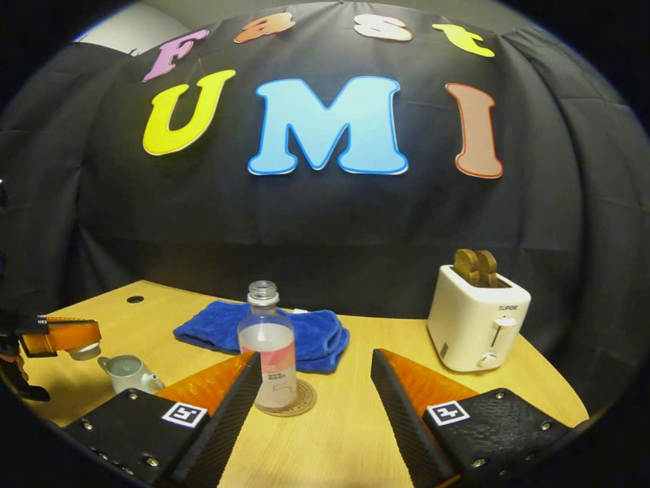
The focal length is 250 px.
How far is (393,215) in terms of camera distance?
20.01 inches

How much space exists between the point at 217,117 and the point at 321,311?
1.996 feet

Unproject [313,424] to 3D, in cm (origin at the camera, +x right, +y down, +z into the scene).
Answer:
(-1.1, 25.2, 21.4)

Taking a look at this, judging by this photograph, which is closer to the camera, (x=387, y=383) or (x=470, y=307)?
(x=387, y=383)

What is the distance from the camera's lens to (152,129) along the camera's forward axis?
51.5 centimetres

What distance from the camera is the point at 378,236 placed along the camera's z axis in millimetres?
521

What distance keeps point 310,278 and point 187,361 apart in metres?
0.348

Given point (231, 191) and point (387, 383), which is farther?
point (231, 191)

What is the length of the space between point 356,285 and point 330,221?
181 mm

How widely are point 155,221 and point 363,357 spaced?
0.689 meters

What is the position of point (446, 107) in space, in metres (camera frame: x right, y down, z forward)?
(0.304, -0.383, 0.441)

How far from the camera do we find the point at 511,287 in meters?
0.295

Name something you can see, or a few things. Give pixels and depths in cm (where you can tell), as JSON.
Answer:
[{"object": "uncapped water bottle", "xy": [268, 349]}, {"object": "small white teapot", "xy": [132, 372]}, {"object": "white toaster", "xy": [479, 319], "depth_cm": 27.8}, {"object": "round coaster", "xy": [293, 407], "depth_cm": 24.0}, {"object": "white teapot lid", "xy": [84, 352]}]

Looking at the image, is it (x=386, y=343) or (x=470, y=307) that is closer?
(x=470, y=307)

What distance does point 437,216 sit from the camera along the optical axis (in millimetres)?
498

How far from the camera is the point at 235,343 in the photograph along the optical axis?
35.8 centimetres

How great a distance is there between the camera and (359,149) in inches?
18.94

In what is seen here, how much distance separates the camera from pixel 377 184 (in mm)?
496
